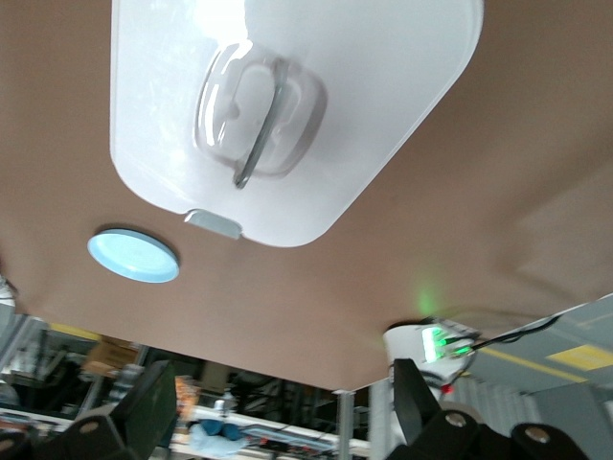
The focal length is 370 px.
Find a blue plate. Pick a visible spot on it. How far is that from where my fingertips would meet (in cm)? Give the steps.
Where the fingertips would meet: at (284, 366), depth ≈ 16.4 cm
Blue plate: at (132, 254), depth ≈ 79.9 cm
Forward = object depth − fingertip depth = 79.9 − 16.4 = 63.5 cm
Right of the fingertips ≈ -37.0 cm
Down from the fingertips ≈ -1.0 cm
Total distance = √(forward² + right² + down²) = √(63.5² + (-37.0)² + (-1.0)²) = 73.5 cm
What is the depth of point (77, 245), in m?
0.804
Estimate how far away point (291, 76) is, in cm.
27.7
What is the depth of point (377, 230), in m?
0.652
